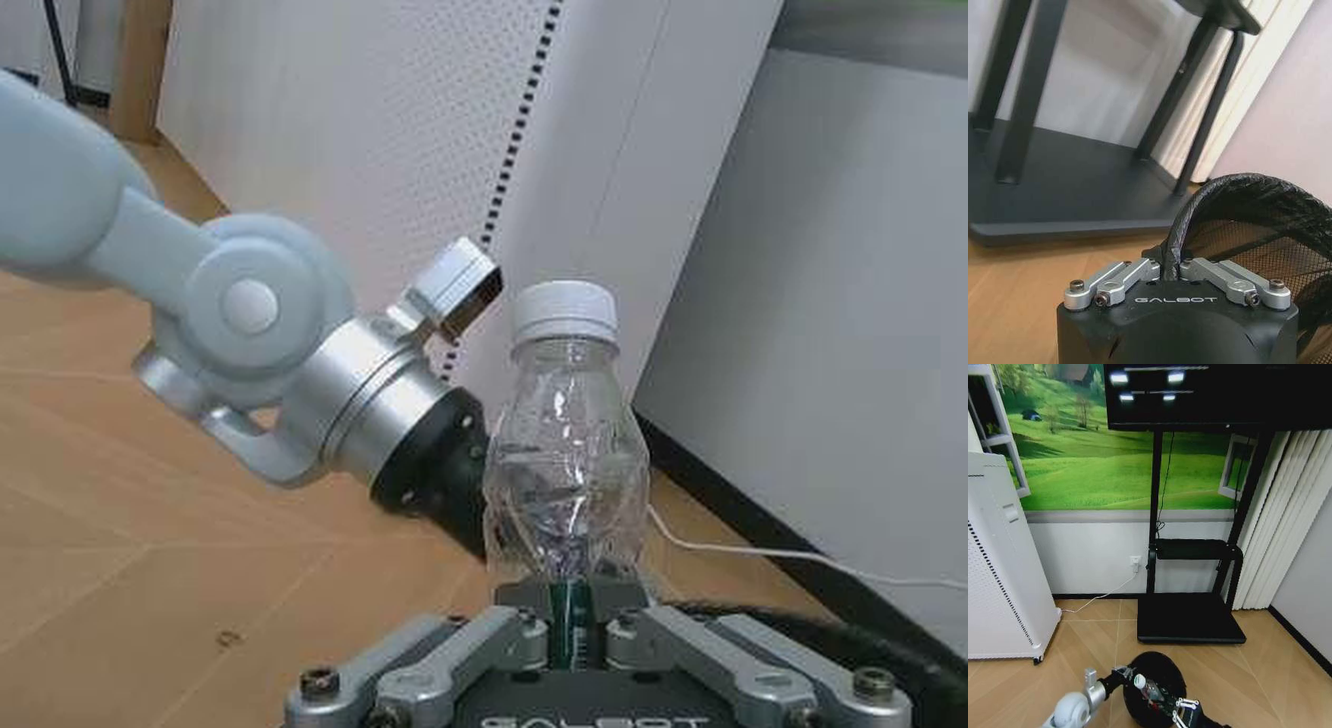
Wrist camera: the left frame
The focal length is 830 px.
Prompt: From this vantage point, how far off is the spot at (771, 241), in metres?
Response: Close to 1.243 metres.

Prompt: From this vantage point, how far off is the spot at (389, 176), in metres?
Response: Close to 1.114 metres.

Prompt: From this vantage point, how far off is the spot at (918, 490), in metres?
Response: Close to 1.009 metres.

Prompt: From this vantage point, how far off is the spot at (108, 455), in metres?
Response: Close to 0.961 metres.

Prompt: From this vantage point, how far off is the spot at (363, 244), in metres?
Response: Close to 1.170 metres.

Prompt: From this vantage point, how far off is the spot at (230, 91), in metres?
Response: Close to 1.954 metres.

